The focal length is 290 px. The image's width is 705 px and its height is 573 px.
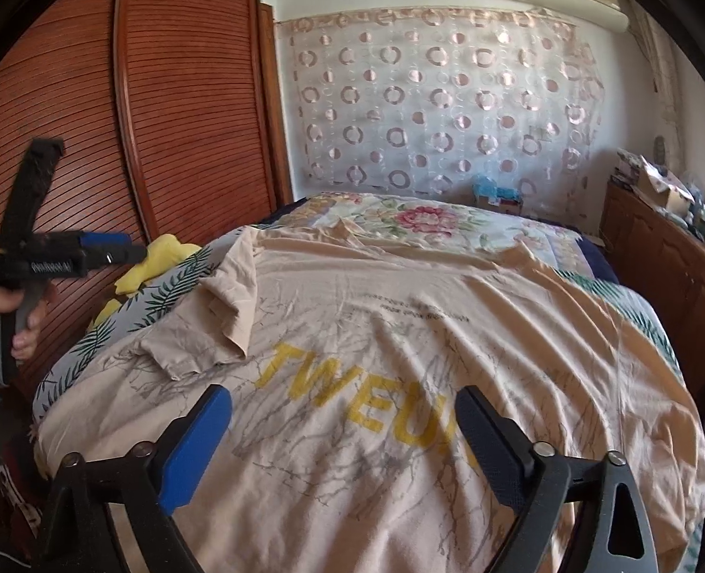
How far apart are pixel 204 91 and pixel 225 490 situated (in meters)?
1.183

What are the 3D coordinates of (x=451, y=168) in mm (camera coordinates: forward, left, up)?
(1807, -671, 805)

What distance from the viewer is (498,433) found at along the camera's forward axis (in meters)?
0.072

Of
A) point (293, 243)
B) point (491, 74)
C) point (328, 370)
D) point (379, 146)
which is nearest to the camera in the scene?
point (328, 370)

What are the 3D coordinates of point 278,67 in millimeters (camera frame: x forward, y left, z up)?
(1776, 551, 1715)

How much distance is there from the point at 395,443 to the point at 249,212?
4.091 feet

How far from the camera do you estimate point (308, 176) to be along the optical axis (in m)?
2.215

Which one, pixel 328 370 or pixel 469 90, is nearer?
pixel 328 370

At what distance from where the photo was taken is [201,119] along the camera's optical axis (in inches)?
33.31

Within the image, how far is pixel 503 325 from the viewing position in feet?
0.731

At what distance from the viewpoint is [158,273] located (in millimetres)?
532

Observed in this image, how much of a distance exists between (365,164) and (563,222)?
147.0cm

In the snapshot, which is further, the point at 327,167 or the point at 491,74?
the point at 327,167

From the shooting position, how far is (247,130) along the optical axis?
108.6 cm

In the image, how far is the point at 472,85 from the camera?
1454mm

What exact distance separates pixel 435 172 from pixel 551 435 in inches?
78.39

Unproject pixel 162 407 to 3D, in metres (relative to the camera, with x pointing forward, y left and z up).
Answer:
(0.164, 0.134, -0.084)

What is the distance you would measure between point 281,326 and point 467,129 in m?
1.934

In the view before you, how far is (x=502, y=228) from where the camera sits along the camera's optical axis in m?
1.102

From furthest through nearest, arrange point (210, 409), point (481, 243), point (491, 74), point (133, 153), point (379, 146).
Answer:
point (379, 146) → point (491, 74) → point (481, 243) → point (133, 153) → point (210, 409)

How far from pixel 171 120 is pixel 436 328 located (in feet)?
3.349

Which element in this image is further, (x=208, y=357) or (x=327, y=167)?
(x=327, y=167)

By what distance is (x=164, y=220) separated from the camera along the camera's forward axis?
0.816 meters
